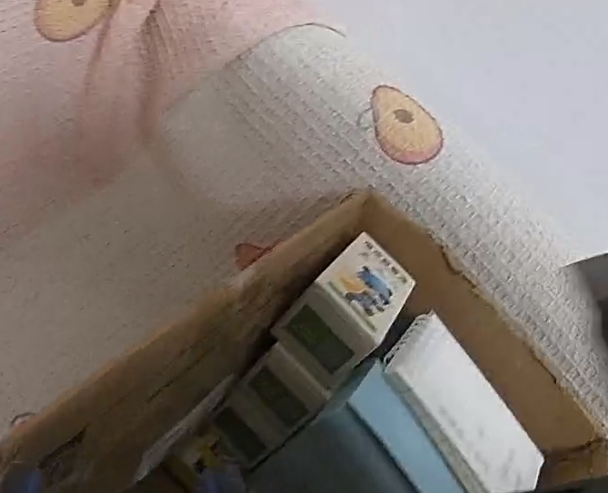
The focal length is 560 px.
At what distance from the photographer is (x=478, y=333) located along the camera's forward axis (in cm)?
34.3

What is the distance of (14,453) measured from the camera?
0.389ft

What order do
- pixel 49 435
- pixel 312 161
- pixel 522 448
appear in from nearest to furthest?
1. pixel 49 435
2. pixel 522 448
3. pixel 312 161

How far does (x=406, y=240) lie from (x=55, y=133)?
26.6cm

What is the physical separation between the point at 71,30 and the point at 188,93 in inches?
4.03

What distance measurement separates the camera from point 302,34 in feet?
1.199

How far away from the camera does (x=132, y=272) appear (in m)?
0.423

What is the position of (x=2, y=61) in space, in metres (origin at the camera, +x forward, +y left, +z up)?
(0.331, 0.196, 0.137)

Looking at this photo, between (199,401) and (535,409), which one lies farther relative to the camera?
(535,409)

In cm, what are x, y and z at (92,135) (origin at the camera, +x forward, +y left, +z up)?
(41.2, 16.0, 9.1)

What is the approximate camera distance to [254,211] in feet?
1.307

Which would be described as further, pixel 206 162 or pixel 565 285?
pixel 206 162

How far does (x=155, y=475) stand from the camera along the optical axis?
31.7cm

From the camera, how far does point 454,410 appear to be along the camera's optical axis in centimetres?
29.8

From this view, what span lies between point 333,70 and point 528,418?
0.840 ft

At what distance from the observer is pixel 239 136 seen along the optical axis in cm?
38.1

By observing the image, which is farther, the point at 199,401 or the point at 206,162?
the point at 206,162

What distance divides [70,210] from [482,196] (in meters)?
0.306

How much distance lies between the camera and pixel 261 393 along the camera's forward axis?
1.024 ft

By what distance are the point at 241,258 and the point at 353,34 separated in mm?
194

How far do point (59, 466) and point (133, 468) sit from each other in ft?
0.294

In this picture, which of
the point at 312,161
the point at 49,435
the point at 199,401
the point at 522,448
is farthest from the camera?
the point at 312,161

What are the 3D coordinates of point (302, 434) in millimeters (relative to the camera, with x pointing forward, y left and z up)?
(285, -2, -98)
